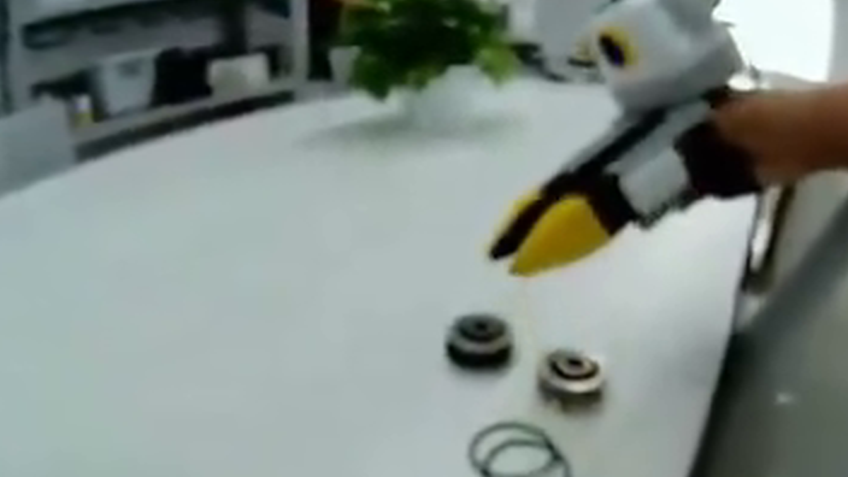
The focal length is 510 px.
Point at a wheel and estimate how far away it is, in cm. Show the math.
Location: (478, 343)
Opposite edges: (446, 342), (511, 342)
Size in pixels = 511 - 446 = 65 px
True size ≈ 4.0 cm
Depth = focal length · true size / size in pixels = 510 · 4.0 / 65 = 31.4 cm
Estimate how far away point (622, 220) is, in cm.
25.2
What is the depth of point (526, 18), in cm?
421.6
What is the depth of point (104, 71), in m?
1.74
